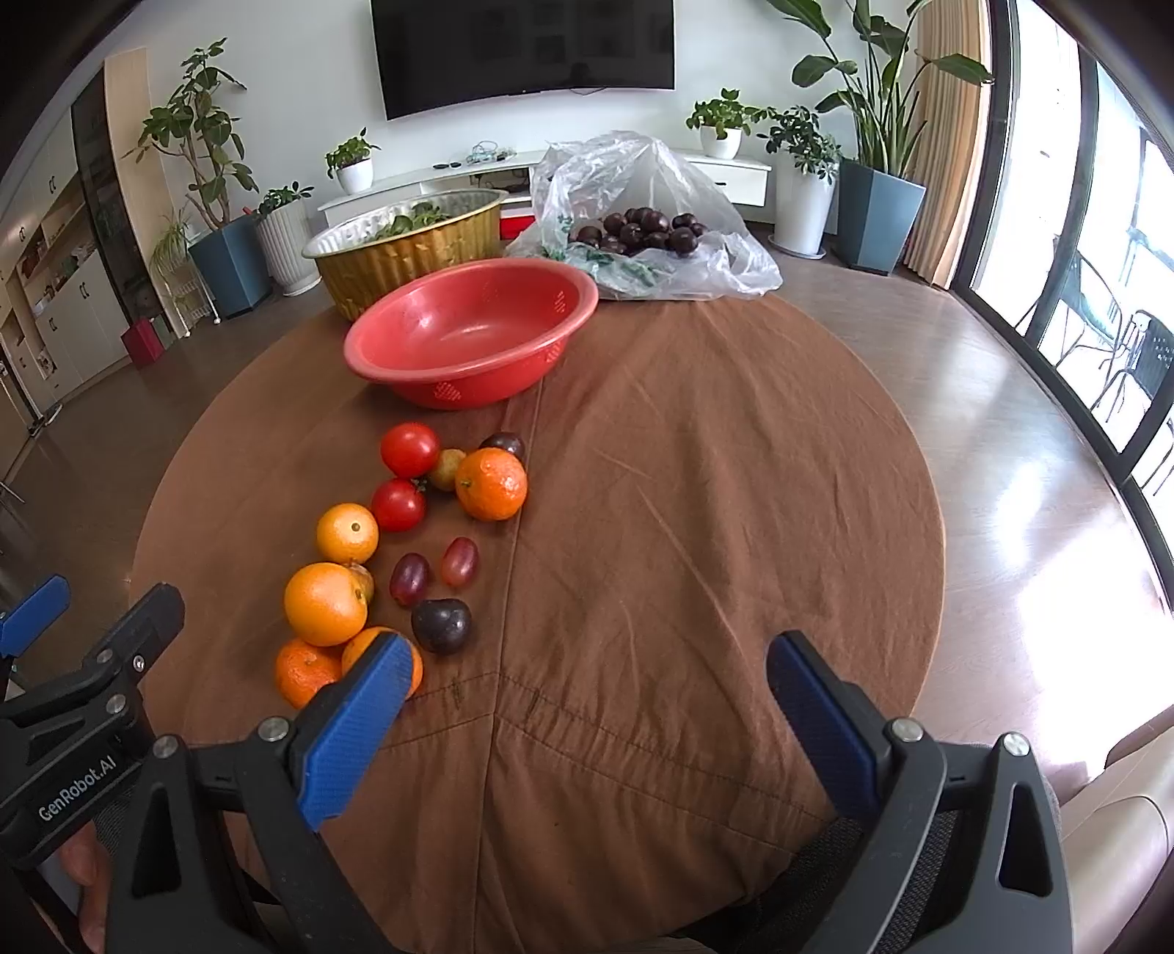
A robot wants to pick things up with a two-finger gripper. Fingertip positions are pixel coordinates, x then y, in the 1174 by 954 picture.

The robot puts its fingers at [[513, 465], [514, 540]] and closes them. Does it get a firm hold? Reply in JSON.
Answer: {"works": true}

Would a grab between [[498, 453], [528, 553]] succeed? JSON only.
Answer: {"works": true}

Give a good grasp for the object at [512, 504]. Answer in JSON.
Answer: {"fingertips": [[445, 519], [547, 486]]}

